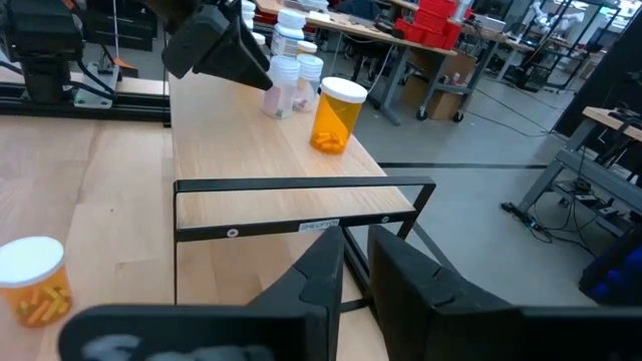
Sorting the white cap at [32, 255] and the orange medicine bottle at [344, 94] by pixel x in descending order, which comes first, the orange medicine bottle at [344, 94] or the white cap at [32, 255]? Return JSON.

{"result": "the orange medicine bottle"}

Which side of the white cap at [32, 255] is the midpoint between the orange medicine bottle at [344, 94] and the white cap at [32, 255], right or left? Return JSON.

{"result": "right"}

